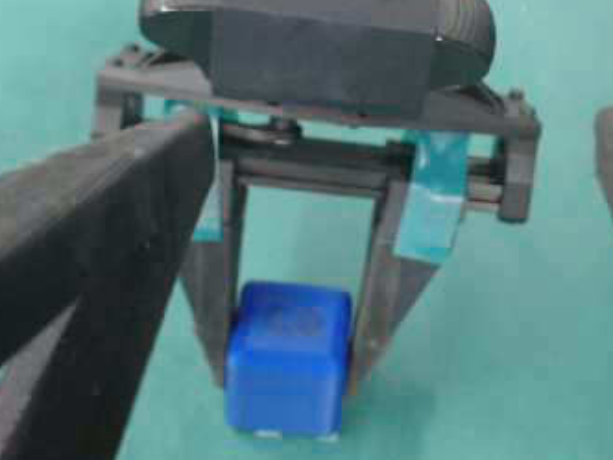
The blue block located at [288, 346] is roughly 3.4 centimetres across.
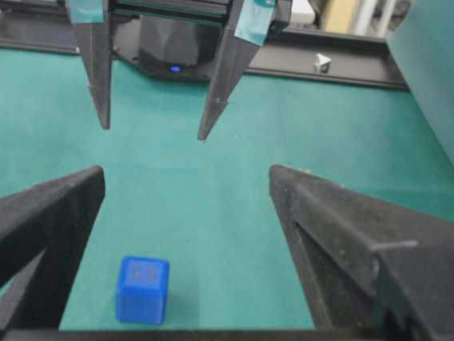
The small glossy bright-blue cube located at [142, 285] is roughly 3.6 centimetres across.
